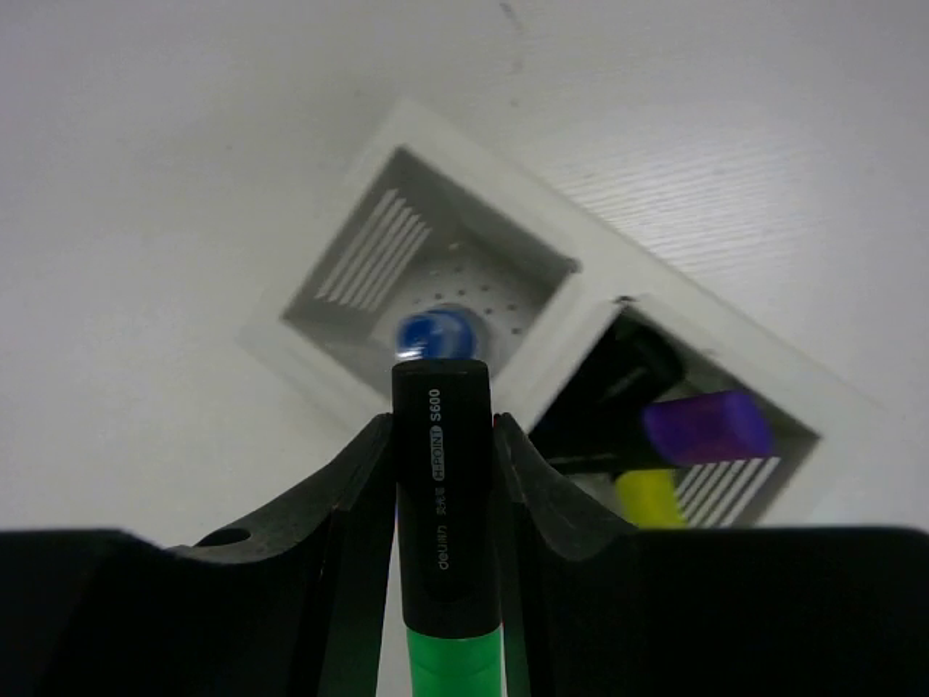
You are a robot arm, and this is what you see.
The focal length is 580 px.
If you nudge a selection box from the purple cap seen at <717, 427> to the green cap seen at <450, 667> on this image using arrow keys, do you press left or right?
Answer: left
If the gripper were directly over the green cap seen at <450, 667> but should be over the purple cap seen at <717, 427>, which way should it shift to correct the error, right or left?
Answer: right
